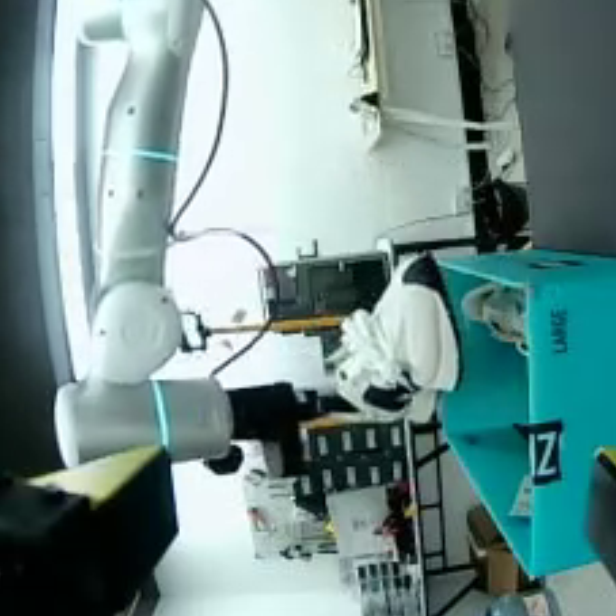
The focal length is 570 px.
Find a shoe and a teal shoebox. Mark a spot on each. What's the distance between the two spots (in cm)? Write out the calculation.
Shoe: pixel (400, 359), depth ≈ 55.0 cm
Teal shoebox: pixel (592, 381), depth ≈ 46.0 cm
Offset in the image plane ≈ 16.3 cm
Depth offset = 55.0 − 46.0 = 9.0 cm
Total distance = √(offset in the image plane² + depth offset²) = √(16.3² + 9.0²) = 18.6 cm
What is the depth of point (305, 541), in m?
3.44
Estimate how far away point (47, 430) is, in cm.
295.4
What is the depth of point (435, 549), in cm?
342.8
